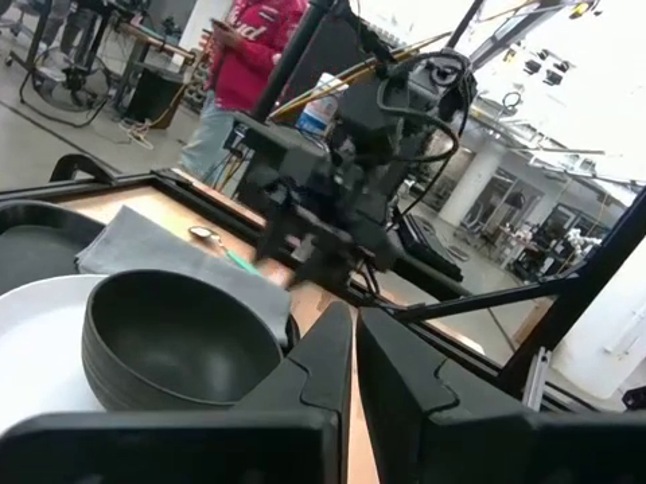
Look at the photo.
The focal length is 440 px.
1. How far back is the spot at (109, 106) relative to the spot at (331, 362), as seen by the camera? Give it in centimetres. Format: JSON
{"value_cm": 361.7}
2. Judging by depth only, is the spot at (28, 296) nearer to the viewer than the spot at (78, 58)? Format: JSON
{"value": true}
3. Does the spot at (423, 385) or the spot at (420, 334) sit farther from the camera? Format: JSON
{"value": "spot at (420, 334)"}
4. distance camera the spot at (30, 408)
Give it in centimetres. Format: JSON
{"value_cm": 28.0}
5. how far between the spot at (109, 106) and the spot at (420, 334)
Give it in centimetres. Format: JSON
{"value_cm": 379.9}
